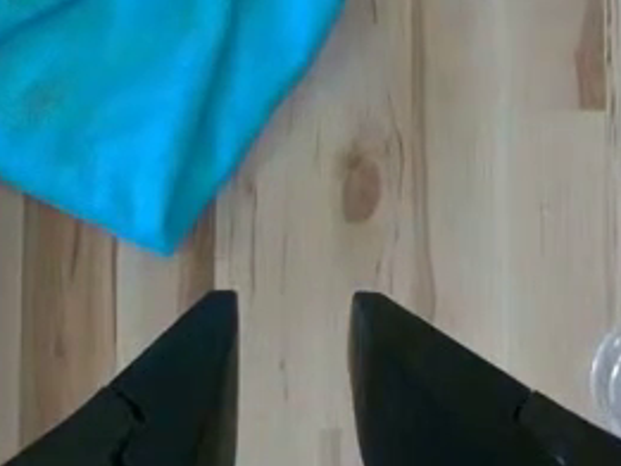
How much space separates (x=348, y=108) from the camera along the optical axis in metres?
0.350

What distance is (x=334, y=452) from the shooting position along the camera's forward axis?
34.5 centimetres

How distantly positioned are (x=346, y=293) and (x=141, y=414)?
281 mm

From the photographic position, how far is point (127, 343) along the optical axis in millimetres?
339

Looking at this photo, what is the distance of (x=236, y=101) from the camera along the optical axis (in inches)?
13.22

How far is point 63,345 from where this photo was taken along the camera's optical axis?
0.337 meters

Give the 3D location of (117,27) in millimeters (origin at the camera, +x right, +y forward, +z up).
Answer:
(-86, 331, 91)

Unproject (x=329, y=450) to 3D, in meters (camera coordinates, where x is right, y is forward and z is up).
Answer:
(0.007, 0.345, -0.095)

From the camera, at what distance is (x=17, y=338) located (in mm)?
336

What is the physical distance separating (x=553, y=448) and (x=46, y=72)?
1.003ft

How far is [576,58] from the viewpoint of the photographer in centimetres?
35.6

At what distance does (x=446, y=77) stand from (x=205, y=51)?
109mm

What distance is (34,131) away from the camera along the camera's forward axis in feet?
1.063

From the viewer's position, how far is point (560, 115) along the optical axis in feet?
1.164

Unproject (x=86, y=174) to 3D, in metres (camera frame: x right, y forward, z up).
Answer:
(-0.097, 0.326, 0.025)

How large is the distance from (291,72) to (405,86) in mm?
53

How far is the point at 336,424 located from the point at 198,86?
16.0cm

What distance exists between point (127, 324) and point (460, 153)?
0.167m
